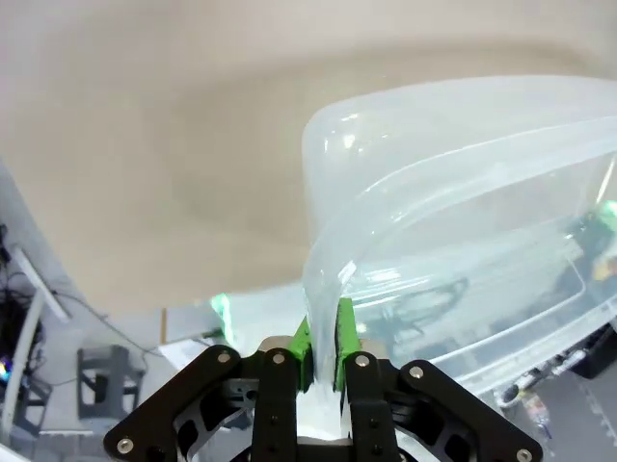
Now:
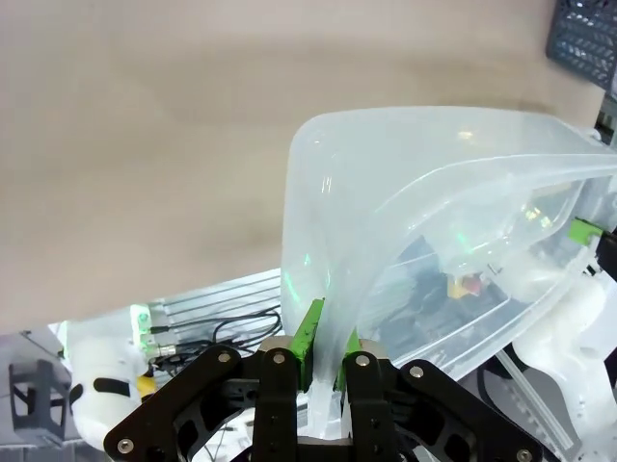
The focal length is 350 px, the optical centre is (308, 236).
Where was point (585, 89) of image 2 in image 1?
out of view
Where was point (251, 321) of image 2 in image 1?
[428, 297]
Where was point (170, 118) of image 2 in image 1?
[523, 14]
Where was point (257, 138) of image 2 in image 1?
[575, 63]
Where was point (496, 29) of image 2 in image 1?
out of view
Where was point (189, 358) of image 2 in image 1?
hidden
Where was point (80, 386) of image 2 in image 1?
hidden
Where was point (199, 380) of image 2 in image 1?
on the gripper
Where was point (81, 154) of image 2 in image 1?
[427, 19]
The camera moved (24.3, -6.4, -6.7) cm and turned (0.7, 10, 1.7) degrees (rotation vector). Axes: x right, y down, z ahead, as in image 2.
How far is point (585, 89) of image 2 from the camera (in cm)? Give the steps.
In image 1: out of view, so can't triangulate
Depth by eye ≈ 47.5 cm
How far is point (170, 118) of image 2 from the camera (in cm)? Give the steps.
In image 1: (523, 14)
Lens distortion: too large to triangulate
Depth by eye ≈ 28.0 cm
